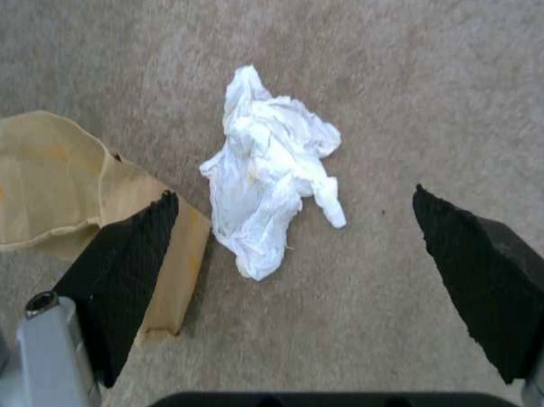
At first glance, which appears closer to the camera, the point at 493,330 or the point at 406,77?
the point at 493,330

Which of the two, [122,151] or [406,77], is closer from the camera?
[406,77]

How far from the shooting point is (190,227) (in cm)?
21.0

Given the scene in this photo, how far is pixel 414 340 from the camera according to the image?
177 millimetres

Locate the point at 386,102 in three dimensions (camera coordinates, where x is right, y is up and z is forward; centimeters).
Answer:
(7.7, 5.2, 19.2)

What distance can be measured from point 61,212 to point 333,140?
0.21 metres

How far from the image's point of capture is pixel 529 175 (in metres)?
0.16

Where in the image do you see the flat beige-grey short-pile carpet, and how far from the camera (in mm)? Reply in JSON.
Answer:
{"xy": [405, 77], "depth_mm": 189}

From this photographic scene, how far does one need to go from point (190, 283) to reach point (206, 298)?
0.02 m

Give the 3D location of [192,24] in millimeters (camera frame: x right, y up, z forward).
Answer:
(-72, 122, 259)

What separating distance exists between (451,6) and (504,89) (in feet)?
0.17

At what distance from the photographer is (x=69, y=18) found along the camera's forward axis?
31.1 cm

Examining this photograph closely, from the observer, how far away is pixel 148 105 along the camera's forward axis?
0.27 meters

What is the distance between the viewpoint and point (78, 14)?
12.06 inches

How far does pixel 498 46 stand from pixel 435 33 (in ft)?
0.12

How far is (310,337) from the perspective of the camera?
198mm

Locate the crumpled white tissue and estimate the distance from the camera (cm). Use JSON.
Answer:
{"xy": [274, 170], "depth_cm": 20.0}

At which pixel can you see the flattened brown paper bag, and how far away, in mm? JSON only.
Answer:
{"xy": [51, 172], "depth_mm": 209}

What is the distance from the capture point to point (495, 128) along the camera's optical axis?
0.558 ft

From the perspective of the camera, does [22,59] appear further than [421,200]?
Yes
